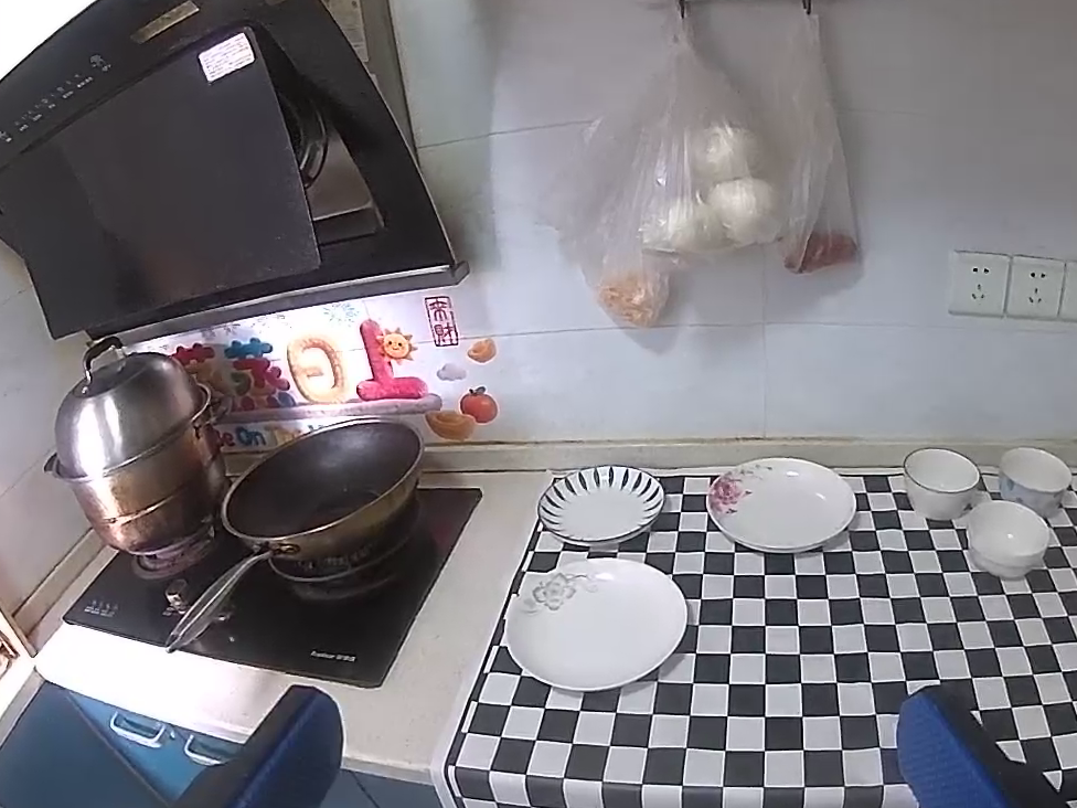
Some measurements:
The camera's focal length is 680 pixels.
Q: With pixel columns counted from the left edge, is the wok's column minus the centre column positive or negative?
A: Negative
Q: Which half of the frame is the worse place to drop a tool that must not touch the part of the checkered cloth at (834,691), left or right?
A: Right
